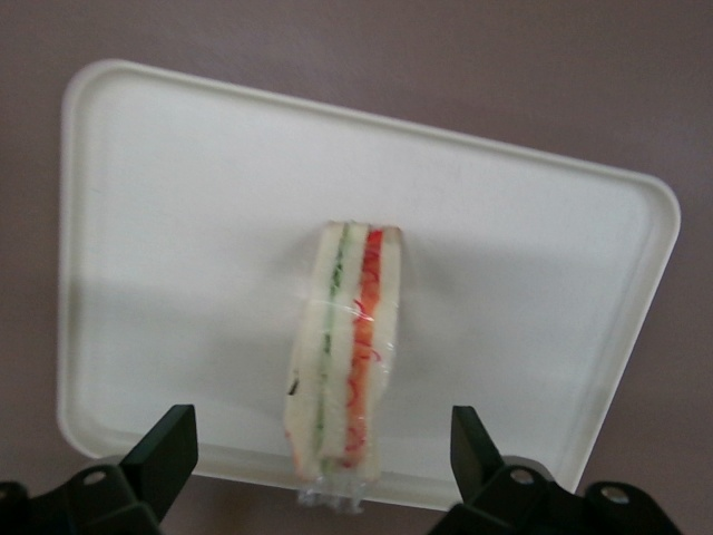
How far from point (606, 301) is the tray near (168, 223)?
Approx. 29.5cm.

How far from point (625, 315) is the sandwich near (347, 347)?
Approx. 20.4cm.

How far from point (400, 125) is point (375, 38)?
Approx. 5.0cm.

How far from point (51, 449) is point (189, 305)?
Approx. 15.8cm.

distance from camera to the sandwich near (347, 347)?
Approx. 22.2cm.

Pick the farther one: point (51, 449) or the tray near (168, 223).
Point (51, 449).

